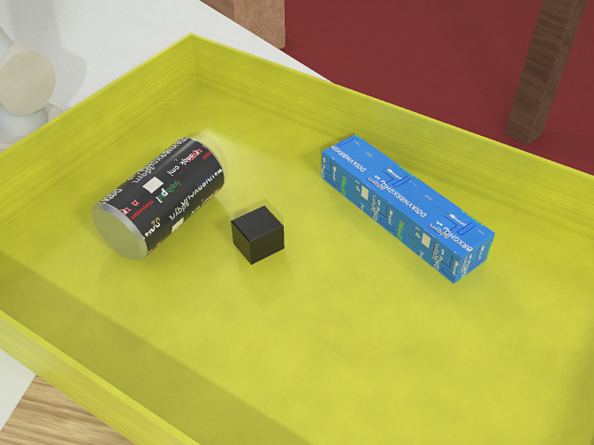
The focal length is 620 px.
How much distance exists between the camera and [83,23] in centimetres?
92.5

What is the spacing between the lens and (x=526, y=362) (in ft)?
1.672

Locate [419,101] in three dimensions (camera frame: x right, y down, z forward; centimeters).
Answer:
(42.1, -41.7, 211.6)

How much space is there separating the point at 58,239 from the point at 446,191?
39.9 centimetres

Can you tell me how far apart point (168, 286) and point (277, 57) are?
41.5 cm

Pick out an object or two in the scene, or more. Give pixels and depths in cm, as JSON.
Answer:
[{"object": "can", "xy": [158, 198], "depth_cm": 56.6}, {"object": "box", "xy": [407, 207], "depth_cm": 58.4}, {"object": "block", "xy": [257, 234], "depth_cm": 56.8}]

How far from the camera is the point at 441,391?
49.2 cm

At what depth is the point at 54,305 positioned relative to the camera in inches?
21.85

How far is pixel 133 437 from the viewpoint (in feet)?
1.494

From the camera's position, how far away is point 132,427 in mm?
441

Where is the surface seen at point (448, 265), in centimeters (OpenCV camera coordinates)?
(13.8, 3.9, 56.1)

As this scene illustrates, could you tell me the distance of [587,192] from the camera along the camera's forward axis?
574 mm

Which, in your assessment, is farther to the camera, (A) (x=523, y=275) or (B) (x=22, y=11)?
(B) (x=22, y=11)

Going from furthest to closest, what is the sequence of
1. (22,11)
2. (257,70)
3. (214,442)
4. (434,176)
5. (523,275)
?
(22,11) > (257,70) > (434,176) > (523,275) > (214,442)

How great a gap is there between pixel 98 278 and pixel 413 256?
296 mm

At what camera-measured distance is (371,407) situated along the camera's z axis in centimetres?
48.3

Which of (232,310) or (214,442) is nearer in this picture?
(214,442)

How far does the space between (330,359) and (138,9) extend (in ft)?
2.238
